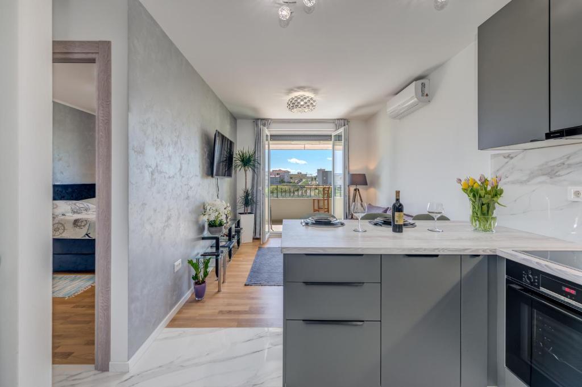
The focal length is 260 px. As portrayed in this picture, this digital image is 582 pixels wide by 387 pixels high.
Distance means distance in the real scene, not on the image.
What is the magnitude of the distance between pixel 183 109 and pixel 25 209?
6.25 feet

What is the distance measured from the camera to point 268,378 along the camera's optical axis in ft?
5.63

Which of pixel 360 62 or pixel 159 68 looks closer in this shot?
pixel 159 68

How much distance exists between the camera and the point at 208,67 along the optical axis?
3.06 meters

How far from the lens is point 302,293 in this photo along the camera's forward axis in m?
1.41

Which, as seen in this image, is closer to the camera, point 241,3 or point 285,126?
point 241,3

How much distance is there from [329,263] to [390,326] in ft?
1.59

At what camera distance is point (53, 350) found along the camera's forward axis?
1972 millimetres

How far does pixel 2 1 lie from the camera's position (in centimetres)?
104

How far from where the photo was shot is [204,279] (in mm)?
2838

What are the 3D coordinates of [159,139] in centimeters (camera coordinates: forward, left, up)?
(222, 114, 47)

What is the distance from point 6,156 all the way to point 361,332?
184cm

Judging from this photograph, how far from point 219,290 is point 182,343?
3.03 feet

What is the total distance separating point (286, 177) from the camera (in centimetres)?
874

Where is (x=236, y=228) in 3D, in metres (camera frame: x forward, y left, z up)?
(4.44, 0.95, -0.61)

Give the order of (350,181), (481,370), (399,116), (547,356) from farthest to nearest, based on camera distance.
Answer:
(350,181)
(399,116)
(481,370)
(547,356)

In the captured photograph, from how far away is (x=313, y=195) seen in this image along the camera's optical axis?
8383 millimetres

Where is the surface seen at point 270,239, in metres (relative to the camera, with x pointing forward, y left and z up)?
(5.64, 0.46, -1.02)

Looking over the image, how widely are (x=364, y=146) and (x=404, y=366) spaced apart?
499 cm

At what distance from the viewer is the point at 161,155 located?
7.34 feet

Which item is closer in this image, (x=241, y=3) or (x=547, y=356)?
(x=547, y=356)

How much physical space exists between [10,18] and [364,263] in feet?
6.37

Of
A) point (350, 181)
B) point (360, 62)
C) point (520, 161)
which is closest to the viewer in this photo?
point (520, 161)
